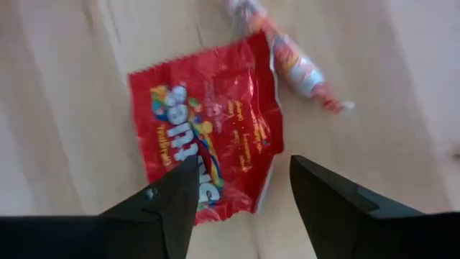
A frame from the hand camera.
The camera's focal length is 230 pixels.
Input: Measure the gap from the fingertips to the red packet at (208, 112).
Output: 3.2 centimetres
